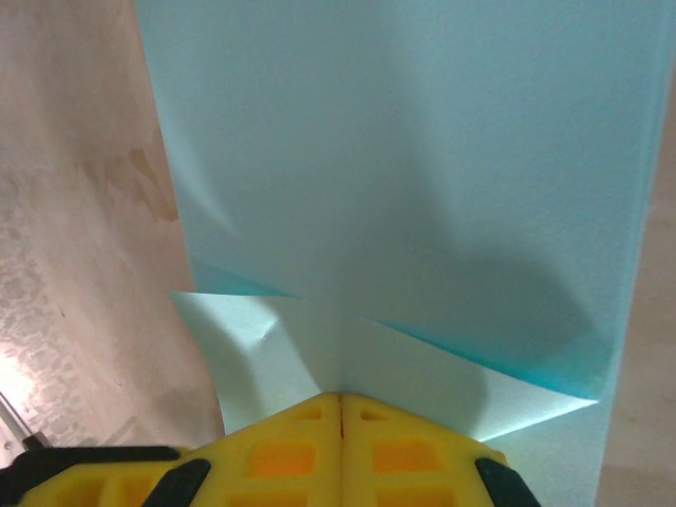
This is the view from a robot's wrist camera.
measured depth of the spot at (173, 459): 11.3 cm
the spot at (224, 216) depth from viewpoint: 10.0 cm
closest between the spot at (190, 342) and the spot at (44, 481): the spot at (44, 481)
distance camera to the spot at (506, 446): 7.0 cm
